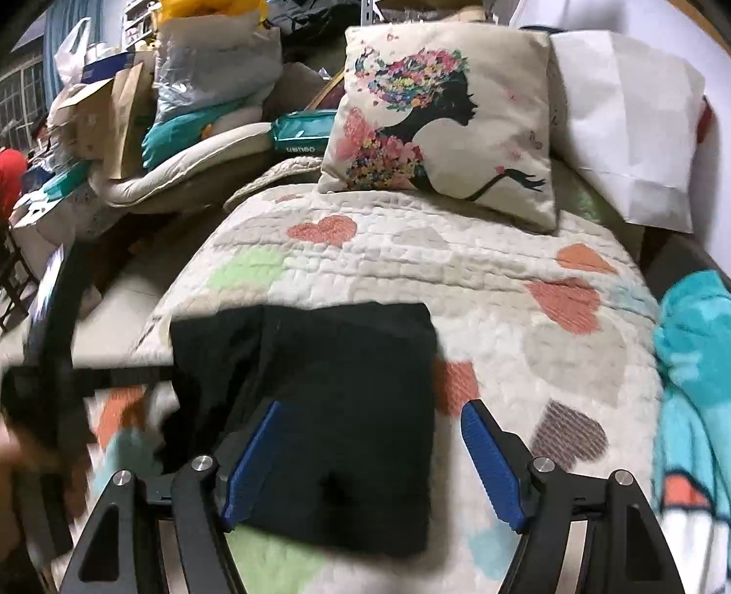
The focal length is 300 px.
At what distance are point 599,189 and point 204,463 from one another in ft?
1.944

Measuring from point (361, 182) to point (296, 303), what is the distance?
0.251 meters

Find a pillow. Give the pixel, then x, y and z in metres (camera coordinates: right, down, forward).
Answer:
[440,117], at (0.103, -0.257, 0.364)

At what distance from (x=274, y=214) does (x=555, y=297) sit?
40.1 centimetres

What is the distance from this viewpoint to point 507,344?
0.872ft

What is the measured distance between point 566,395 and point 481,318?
11.7cm

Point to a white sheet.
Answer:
(626, 132)

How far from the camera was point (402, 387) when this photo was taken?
180 mm

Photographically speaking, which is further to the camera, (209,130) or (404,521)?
(209,130)

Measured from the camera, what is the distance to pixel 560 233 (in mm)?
386

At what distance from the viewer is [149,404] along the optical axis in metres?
0.219

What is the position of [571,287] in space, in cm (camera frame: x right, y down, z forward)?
(24.8, -1.7, 30.2)

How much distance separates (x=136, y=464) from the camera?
0.174 metres

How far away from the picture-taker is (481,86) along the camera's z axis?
339 mm

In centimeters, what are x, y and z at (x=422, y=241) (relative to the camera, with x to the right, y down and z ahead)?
(7.3, -7.2, 37.7)

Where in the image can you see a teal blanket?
[700,387]

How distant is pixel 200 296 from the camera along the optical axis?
1.048ft

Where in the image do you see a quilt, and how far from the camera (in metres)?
(499,259), 0.328 metres

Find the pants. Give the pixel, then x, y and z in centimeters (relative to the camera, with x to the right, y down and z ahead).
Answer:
(347, 406), at (-1.1, 6.4, 16.8)

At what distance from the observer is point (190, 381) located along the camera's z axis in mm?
184

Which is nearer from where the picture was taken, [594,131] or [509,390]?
[509,390]

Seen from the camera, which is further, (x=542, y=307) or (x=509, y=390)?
(x=542, y=307)
